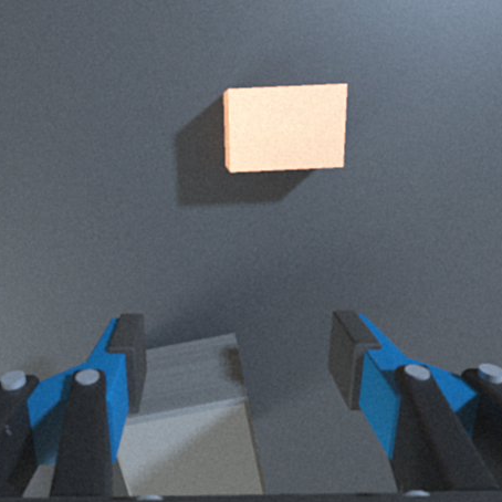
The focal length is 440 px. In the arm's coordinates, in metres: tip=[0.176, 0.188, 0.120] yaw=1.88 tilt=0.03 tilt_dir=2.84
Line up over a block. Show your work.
Block: at (284, 127)
Where the gripper would land: (226, 286)
Offset right in the picture ≈ 0.016 m
Offset up in the picture ≈ 0.058 m
Picture right, in the arm's axes = (cos(yaw), sin(yaw)) = (cos(1.88), sin(1.88)) = (-0.304, 0.953)
Picture up, in the arm's axes = (-sin(yaw), cos(yaw)) = (-0.953, -0.304)
Move = offset right × picture right + offset up × picture up = 0.016 × (-0.304, 0.953) + 0.058 × (-0.953, -0.304) = (-0.060, -0.002) m
New position = tip + move = (0.176, 0.188) + (-0.060, -0.002) = (0.116, 0.186) m
Length of the move = √((-0.060)² + (-0.002)²) = 0.060 m
Already lined up (within 0.02 m)? 0.060 ≥ 0.02, so no
